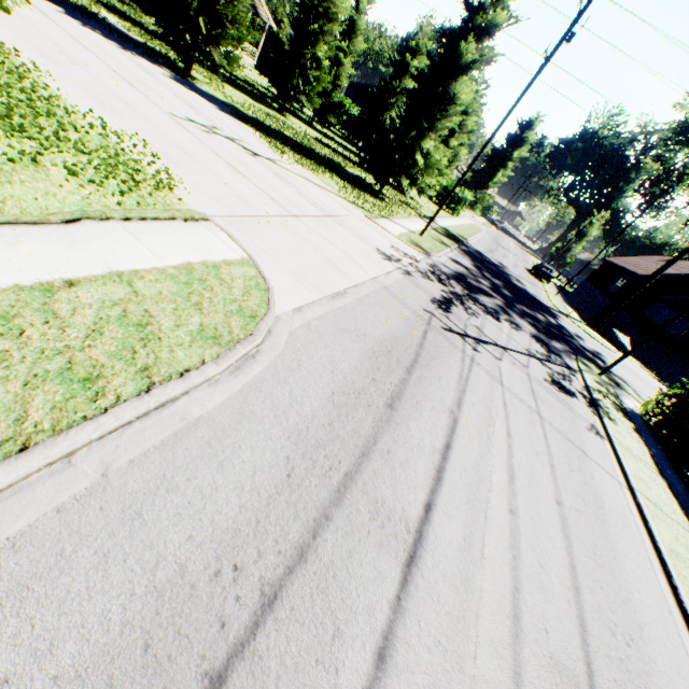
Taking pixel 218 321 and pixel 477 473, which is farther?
pixel 477 473

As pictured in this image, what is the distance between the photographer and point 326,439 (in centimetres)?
486

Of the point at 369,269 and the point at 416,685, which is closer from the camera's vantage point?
the point at 416,685

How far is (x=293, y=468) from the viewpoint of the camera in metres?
4.23

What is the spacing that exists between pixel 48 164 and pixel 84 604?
705 cm

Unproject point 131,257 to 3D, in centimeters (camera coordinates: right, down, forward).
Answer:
(-327, -133, 530)

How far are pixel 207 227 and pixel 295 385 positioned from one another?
13.9 ft

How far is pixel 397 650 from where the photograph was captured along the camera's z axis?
11.0 feet

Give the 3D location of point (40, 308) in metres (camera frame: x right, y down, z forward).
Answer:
(-3.42, -0.41, 3.87)

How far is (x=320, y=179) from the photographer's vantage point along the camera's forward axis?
664 inches

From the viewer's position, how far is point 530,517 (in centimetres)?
604

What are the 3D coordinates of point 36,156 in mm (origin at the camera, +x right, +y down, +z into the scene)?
(-5351, -3259, 5977)

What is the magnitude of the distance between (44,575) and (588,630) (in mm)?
6540

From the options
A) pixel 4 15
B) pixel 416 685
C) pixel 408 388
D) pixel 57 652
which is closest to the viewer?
pixel 57 652

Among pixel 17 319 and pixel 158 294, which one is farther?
pixel 158 294

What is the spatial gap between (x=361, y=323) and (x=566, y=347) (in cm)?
1628

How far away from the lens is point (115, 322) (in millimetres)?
4273

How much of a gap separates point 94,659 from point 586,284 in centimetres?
5820

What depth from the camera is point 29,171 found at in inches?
223

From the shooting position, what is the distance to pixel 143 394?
3781 millimetres

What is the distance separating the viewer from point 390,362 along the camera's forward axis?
24.2 ft

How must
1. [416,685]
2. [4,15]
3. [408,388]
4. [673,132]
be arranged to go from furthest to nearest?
[673,132] > [4,15] > [408,388] > [416,685]

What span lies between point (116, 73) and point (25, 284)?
1243 cm
